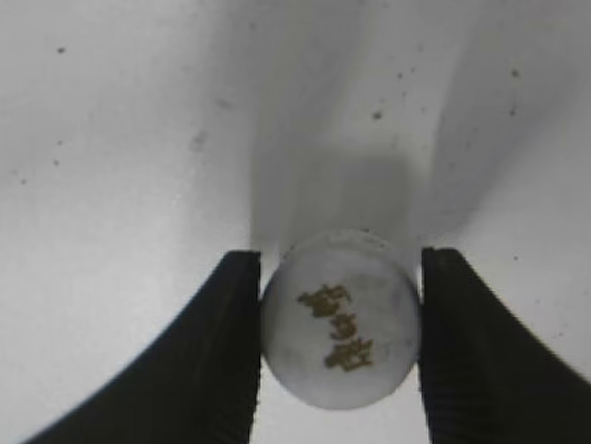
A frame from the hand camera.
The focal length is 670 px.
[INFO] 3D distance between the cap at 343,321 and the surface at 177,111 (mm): 46
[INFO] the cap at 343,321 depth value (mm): 117
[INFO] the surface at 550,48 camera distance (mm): 109
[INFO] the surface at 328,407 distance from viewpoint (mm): 121
